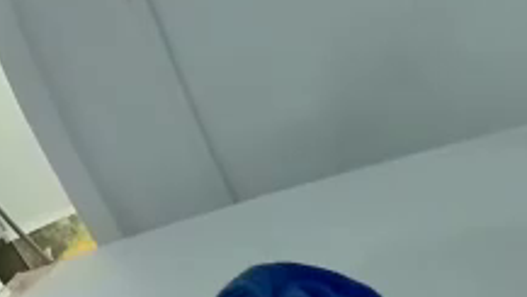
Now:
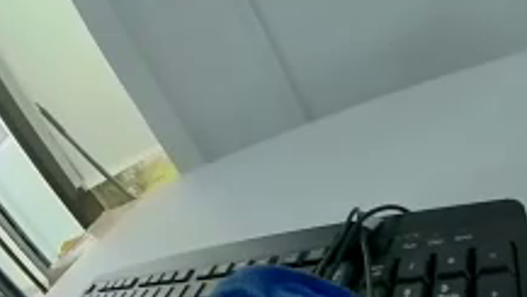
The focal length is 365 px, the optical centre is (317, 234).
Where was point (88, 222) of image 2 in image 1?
[7, 278]
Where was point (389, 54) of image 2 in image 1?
[317, 135]
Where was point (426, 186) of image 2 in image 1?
out of view
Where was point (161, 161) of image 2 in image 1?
[77, 228]
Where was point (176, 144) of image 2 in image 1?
[91, 213]
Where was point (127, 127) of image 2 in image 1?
[42, 188]
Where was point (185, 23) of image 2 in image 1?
[107, 86]
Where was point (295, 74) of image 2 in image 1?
[218, 149]
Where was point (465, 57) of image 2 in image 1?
[396, 140]
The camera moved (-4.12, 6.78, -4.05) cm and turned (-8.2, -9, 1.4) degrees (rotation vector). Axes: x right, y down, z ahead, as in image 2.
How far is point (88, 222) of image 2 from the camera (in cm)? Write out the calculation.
Match in image 1: (7, 278)
Lens distortion: too large to triangulate
Depth by eye ≈ 154.2 cm
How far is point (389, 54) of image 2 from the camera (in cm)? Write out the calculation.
Match in image 1: (317, 135)
Lens distortion: too large to triangulate
Depth by eye ≈ 62.8 cm
